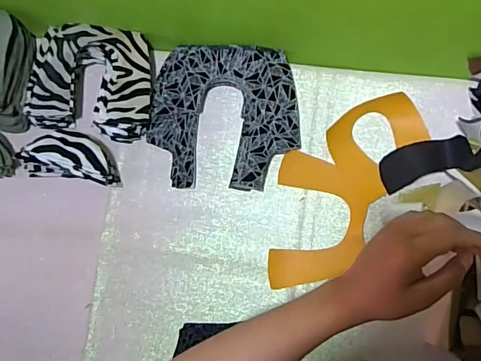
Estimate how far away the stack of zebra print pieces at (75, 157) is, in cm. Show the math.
Edges: (15, 154), (117, 167)
Real span: about 13.4 cm
Span in pixels = sqrt((117 - 15)^2 + (167 - 154)^2) = 103 px
Focal length: about 470 px
Depth = focal length * real span / span in pixels = 470 * 13.4 / 103 = 61.1 cm
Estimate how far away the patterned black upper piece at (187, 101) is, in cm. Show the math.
Edges: (146, 135), (301, 135)
Real span: about 20.3 cm
Span in pixels = 301 - 146 = 155 px
Depth = focal length * real span / span in pixels = 470 * 20.3 / 155 = 61.6 cm
